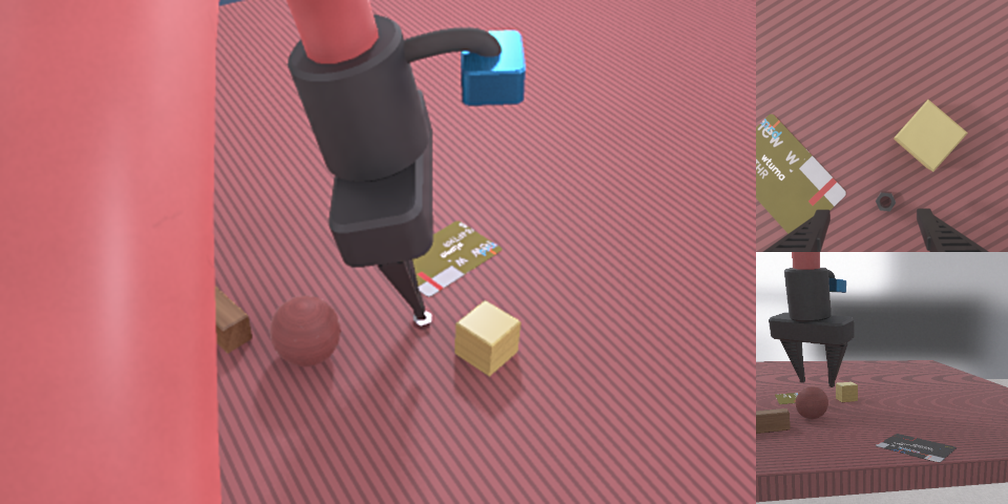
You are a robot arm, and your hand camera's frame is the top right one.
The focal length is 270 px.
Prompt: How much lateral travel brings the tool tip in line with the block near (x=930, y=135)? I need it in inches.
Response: 1.4 inches right

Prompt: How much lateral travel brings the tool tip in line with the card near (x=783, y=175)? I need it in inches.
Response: 2.7 inches left

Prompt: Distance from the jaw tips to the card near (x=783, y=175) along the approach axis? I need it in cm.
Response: 4.4 centimeters

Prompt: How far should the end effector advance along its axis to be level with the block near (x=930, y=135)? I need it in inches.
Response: 0.5 inches

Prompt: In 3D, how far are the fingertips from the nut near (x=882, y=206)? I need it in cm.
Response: 3.2 centimeters

